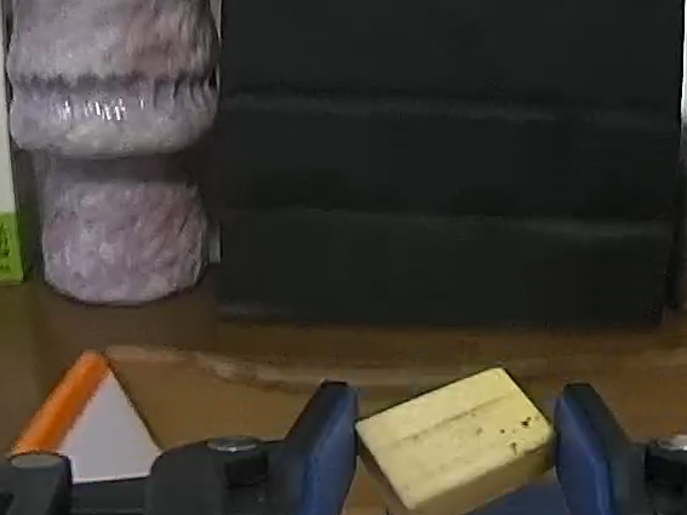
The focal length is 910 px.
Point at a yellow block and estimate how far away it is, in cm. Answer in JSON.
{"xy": [450, 450], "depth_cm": 14.0}
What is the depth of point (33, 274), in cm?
56.6
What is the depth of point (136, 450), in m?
0.297
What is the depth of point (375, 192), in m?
0.508
